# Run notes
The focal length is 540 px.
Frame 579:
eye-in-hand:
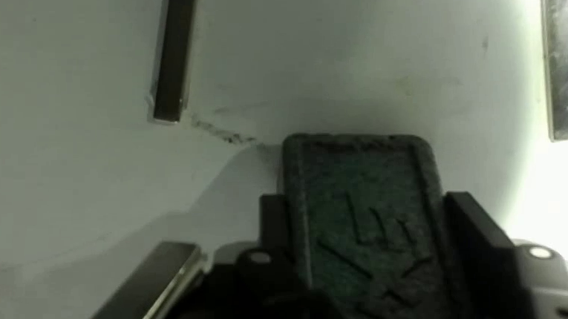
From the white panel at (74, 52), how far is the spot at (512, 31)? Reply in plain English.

I get 159 mm.

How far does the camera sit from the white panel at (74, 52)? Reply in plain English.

The camera is 203 mm from the white panel at (74, 52).

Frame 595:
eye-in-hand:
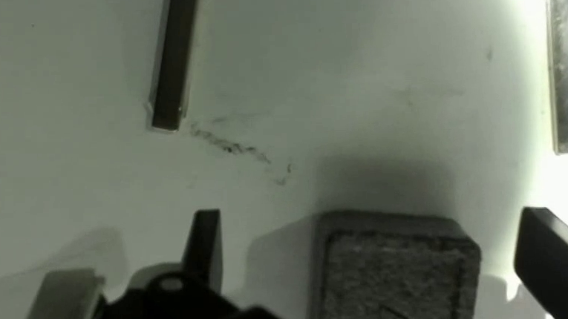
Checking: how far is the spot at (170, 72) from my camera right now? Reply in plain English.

Around 195 mm.

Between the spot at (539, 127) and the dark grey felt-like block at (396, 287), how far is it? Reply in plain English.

Estimated: 77 mm.

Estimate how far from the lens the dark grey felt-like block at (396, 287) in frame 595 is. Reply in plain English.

Approximately 176 mm.

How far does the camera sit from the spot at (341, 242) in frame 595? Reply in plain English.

Close to 176 mm.

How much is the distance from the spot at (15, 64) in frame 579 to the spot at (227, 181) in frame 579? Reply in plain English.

About 92 mm apart.

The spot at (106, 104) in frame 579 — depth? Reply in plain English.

Estimated at 205 mm.

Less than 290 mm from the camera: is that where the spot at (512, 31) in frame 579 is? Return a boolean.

true

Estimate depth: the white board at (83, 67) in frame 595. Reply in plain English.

About 200 mm from the camera.

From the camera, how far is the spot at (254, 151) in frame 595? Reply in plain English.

Looks like 200 mm.

